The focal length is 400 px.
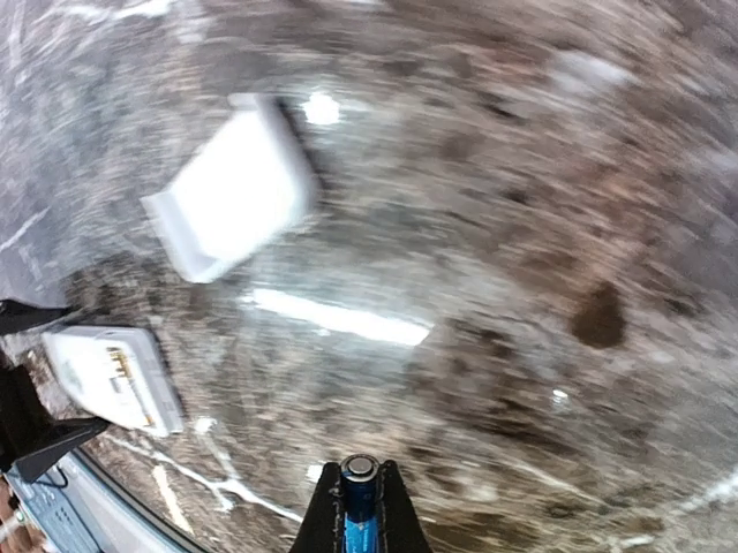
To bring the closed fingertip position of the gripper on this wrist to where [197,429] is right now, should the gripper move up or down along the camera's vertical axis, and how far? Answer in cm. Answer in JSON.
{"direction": "down", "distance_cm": 2.1}

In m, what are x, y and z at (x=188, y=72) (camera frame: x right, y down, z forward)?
(-0.056, -0.068, 0.110)

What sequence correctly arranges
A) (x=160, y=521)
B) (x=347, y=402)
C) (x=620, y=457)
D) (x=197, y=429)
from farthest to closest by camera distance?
1. (x=160, y=521)
2. (x=197, y=429)
3. (x=347, y=402)
4. (x=620, y=457)

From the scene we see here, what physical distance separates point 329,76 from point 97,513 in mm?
611

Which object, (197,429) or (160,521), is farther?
(160,521)

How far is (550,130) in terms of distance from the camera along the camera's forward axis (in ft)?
0.243

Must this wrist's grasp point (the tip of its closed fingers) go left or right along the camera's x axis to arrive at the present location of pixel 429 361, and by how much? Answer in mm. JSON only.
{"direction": "right", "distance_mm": 19}

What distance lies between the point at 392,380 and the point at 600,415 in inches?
2.35

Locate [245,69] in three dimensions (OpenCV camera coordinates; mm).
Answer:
(-33, -61, 101)

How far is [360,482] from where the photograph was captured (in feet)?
0.263

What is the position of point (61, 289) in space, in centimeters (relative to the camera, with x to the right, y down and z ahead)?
(-19.1, 0.8, 20.6)

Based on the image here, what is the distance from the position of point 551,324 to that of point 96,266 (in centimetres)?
20.0

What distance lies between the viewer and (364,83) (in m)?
0.089

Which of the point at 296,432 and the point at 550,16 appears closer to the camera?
the point at 550,16

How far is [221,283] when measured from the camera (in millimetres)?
131

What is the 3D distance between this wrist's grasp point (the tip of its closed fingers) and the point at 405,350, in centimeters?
3.7

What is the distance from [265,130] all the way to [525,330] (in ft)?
0.265

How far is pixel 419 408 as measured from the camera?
0.110 meters

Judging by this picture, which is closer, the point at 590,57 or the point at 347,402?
the point at 590,57

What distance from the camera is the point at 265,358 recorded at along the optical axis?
132 mm

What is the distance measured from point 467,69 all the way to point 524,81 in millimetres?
13

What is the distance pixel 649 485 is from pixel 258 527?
0.611 feet

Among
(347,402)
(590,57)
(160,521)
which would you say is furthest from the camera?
(160,521)

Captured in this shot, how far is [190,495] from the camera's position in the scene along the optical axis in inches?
8.17

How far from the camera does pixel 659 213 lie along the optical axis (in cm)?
6.8

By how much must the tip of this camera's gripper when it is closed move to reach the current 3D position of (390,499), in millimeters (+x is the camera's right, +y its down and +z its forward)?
(6, -6, -20)

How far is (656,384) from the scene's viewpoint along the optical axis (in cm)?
7.7
